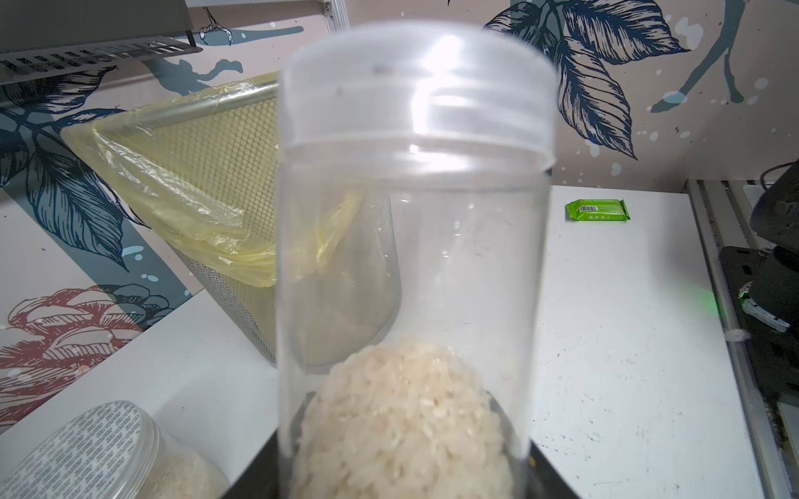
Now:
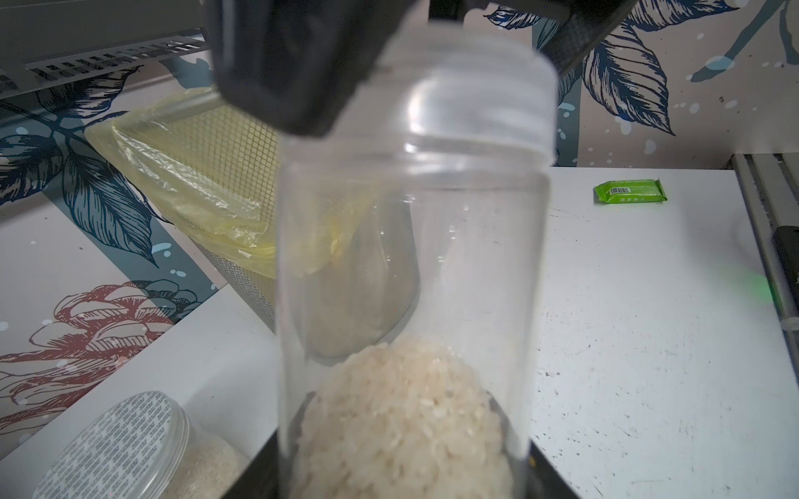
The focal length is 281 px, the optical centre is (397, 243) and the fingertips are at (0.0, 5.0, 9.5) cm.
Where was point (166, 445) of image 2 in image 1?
[134, 456]
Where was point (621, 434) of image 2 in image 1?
[585, 438]
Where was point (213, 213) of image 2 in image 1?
[194, 219]
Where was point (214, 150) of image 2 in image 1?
[199, 157]
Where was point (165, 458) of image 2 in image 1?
[133, 470]
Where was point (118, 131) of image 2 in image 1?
[99, 134]
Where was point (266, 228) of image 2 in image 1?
[248, 235]
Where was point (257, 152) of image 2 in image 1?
[242, 161]
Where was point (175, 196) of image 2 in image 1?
[156, 200]
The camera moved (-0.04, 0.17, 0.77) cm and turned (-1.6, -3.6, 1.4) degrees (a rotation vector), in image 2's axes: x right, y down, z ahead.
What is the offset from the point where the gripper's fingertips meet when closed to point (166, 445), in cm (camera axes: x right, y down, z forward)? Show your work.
Match in image 1: (134, 456)
Lens distortion: small
Corrected for the turn = (134, 456) rotated by (1.6, 3.6, -1.4) degrees = (175, 439)
Parallax in x = 175 - 166 = 9 px, too small to triangulate
Depth by eye: about 18.3 cm
Right of the camera: about -15.1 cm
Down from the camera: about 12.3 cm
From the fingertips = (right, down, depth) - fingertips = (-15.1, 12.3, 18.3) - (0.0, 5.0, 9.5) = (-15.1, 7.3, 8.8) cm
Would closing now pinch that exact spot? no
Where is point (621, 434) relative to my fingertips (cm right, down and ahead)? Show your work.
Match in image 1: (585, 438)
Lens distortion: small
Corrected for the turn = (585, 438) rotated by (1.6, 3.6, -1.4) degrees = (613, 430)
Parallax in x = 613 - 621 = -8 px, too small to triangulate
Depth by eye: about 22.3 cm
Right of the camera: about 17.8 cm
Down from the camera: about 14.2 cm
From the fingertips = (right, down, depth) - fingertips = (17.8, 14.2, 22.3) - (0.0, 5.0, 9.5) = (17.8, 9.2, 12.8) cm
Would closing now pinch that exact spot? no
